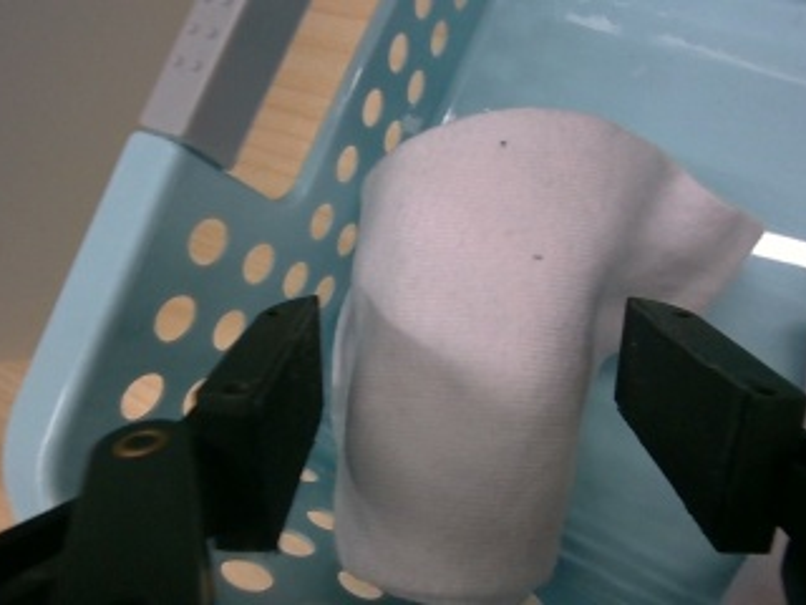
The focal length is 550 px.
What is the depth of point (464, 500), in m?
0.086
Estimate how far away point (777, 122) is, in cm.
14.5
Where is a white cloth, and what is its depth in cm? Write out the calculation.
Pixel: (535, 218)
Edges: (343, 563), (613, 126)
Size in pixels = sqrt((613 - 343)**2 + (563 - 126)**2) = 514 px
Real size ~ 8.9 cm
Depth = focal length * real size / size in pixels = 550 * 8.9 / 514 = 9.5 cm
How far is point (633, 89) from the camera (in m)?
0.155
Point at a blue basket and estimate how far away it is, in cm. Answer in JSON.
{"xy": [794, 94], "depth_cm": 14.5}
